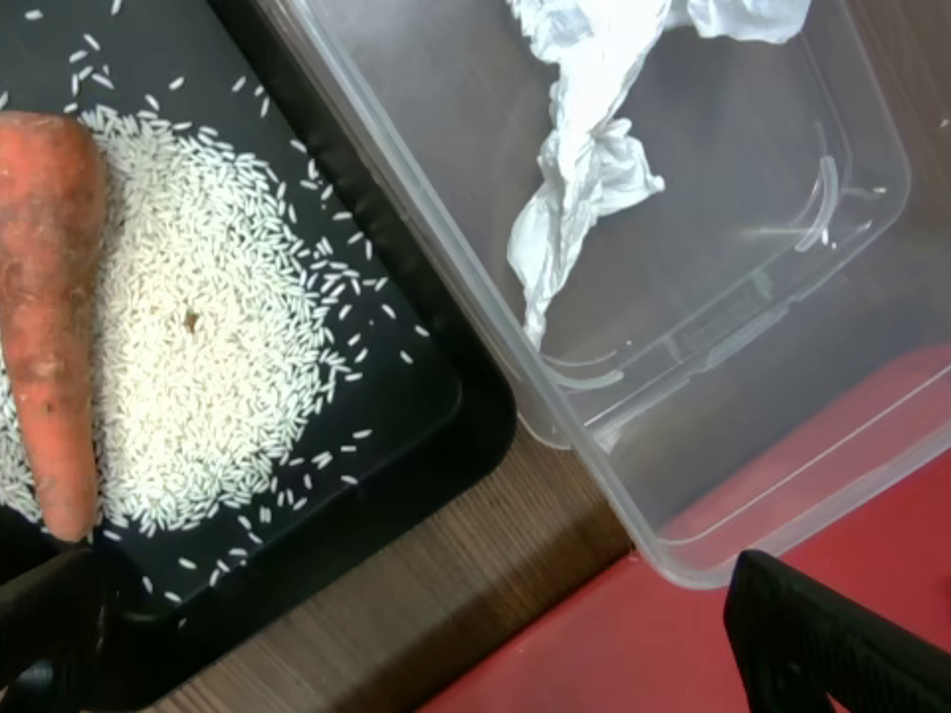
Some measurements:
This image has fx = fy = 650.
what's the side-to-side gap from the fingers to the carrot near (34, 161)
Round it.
11 centimetres left
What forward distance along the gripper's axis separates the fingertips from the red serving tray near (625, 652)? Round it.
approx. 13 centimetres
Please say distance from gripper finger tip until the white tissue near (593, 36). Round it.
approx. 18 centimetres
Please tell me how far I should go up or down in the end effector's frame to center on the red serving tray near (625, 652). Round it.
18 centimetres down
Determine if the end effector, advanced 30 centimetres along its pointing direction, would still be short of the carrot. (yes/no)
no
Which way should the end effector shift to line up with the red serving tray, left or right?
right
